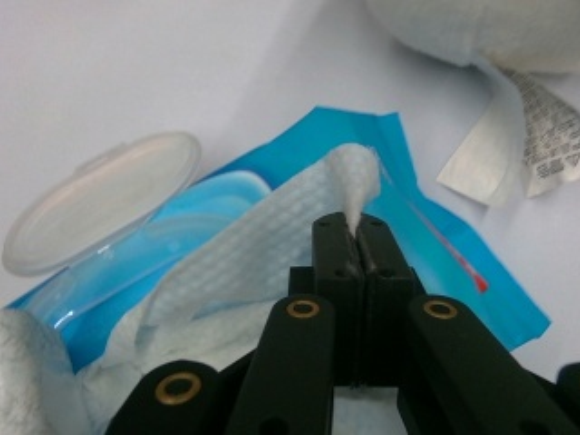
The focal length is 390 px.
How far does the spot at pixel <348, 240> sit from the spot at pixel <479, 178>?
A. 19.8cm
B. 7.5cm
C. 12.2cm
C
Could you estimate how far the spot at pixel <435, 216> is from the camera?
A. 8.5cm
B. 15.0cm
B
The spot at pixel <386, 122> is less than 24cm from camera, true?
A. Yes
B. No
A
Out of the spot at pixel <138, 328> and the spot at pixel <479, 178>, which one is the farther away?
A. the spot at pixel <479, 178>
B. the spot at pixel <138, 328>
A
